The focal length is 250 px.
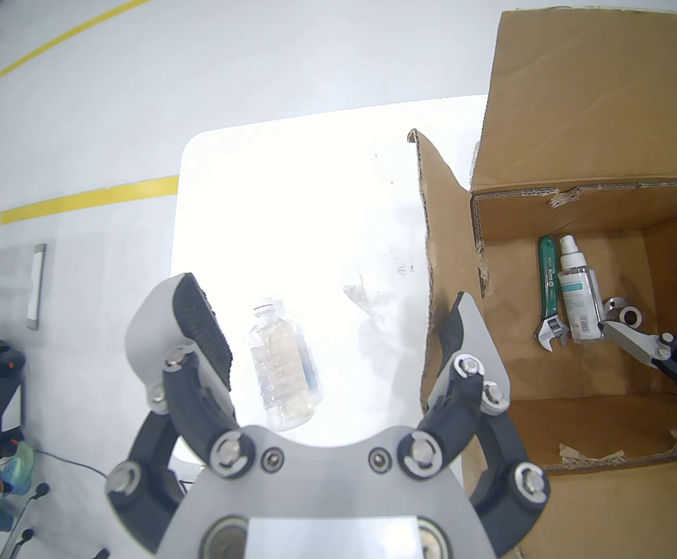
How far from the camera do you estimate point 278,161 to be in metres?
0.439

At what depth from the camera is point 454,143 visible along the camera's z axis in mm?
386

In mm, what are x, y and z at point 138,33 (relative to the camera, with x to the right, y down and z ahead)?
(-1195, -1546, 1395)

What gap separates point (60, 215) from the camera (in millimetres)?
1345

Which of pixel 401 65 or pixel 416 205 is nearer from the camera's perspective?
pixel 416 205

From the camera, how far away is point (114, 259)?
1239 millimetres

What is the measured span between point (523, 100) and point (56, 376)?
6.616 feet

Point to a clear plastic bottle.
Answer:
[283, 366]

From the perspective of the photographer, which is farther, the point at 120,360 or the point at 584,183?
the point at 120,360

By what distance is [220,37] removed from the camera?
126.8 centimetres

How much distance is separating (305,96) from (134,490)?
141.2cm

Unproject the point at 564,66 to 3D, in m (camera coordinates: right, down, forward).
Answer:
(0.155, -0.142, 0.147)

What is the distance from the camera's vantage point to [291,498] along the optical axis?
50 mm

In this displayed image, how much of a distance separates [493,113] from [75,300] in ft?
6.020

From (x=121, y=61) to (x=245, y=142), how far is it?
1824 millimetres

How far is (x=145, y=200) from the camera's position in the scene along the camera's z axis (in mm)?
1244

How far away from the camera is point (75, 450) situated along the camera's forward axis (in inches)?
45.42

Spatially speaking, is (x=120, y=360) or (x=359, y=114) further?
(x=120, y=360)
